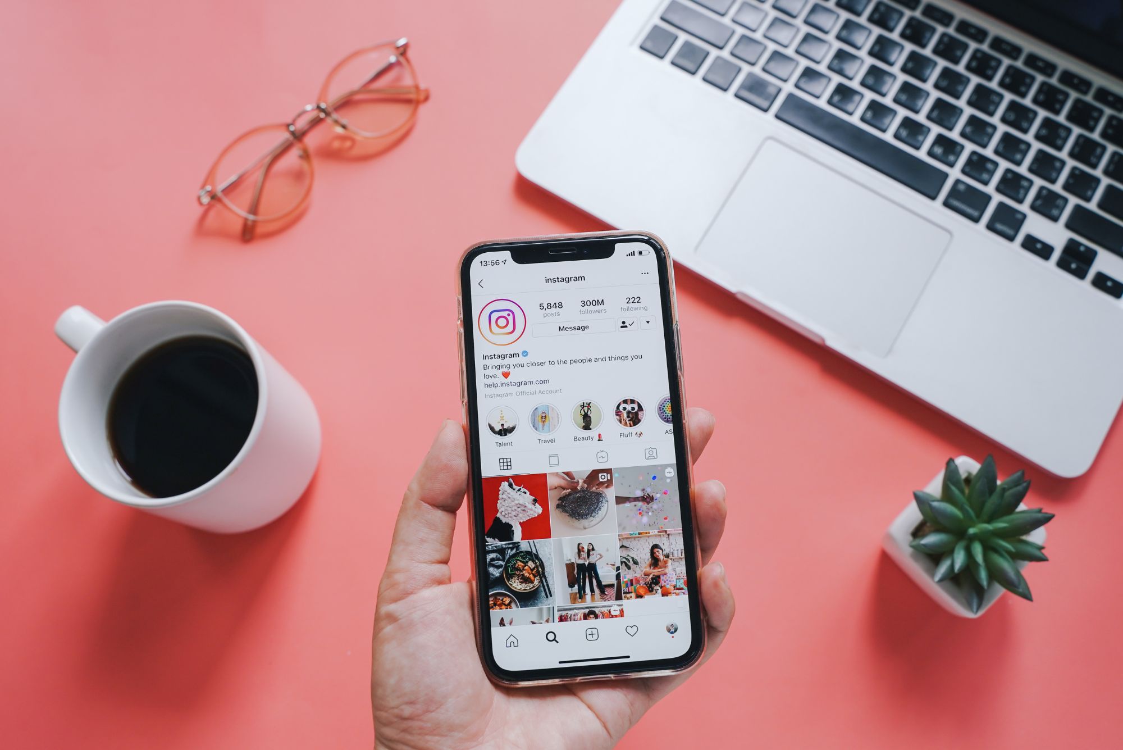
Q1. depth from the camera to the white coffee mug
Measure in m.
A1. 0.311 meters

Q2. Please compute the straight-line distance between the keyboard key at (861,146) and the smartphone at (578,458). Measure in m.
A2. 0.209 meters

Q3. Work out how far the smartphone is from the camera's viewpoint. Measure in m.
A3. 0.307 meters

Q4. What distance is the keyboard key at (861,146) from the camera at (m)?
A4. 0.391 meters

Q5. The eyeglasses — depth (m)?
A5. 0.416 meters

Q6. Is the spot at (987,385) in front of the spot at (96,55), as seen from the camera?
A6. yes

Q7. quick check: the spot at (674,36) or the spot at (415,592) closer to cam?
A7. the spot at (415,592)

